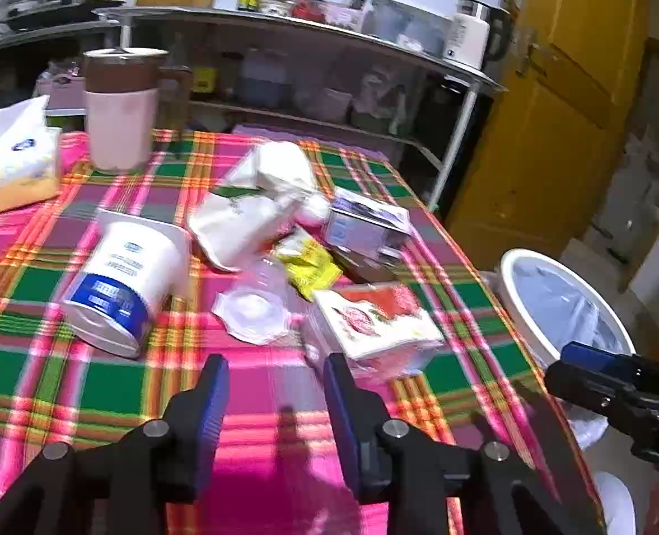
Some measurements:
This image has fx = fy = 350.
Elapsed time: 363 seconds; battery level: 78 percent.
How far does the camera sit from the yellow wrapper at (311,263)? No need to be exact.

246mm.

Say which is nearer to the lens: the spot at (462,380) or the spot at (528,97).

The spot at (462,380).

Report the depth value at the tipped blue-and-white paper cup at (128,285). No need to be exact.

148mm.

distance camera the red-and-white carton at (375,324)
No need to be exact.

194mm.

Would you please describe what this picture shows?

The picture shows black gripper jaws in front of a table with a colourful plaid covering, on which assorted packaging and containers are scattered, with a shelf, a door and a lined bin beyond.

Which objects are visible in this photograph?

A blue-and-white container, crumpled white packaging, a clear plastic piece, a yellow wrapper, small boxes, a mug-like container, a lined bin, a shelf, a door and black grippers are visible.

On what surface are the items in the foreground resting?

A table with a plaid tablecloth.

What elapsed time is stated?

The stated elapsed time is 363 seconds.

